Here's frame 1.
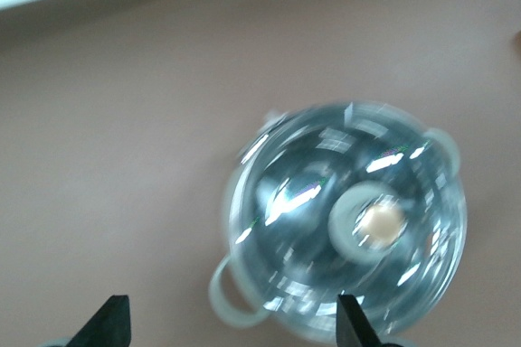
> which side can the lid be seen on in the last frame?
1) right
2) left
1
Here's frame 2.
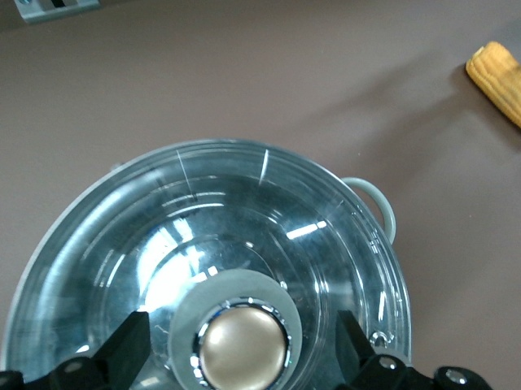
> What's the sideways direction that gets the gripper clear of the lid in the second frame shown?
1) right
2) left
1
